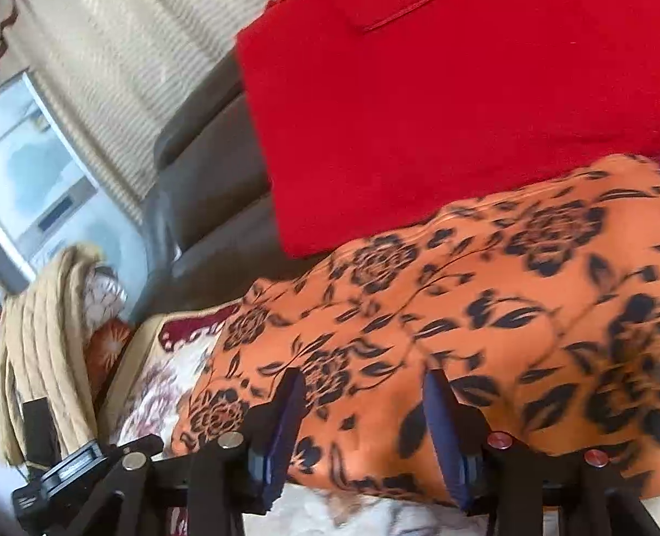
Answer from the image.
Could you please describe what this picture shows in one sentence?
Dark gripper fingers are in front of an orange fabric item with a dark floral pattern, with a plain red fabric item and dark leather-look upholstery behind it.
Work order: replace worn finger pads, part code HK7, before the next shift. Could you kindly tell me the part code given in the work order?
Part code HK7
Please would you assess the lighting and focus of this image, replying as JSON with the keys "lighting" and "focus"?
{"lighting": "bright", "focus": "slightly soft"}
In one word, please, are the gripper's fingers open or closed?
Open
For the log: distance between the dark leather sofa seen at [207, 191] and the folded red cloth seen at [463, 66]? Reply in plain English.
The dark leather sofa seen at [207, 191] and the folded red cloth seen at [463, 66] sit about 55.8 centimeters from each other.
quick q: the spot at pixel [222, 196] farther from cam than the spot at pixel [165, 307]?
No.
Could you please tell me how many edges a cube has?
Twelve edges
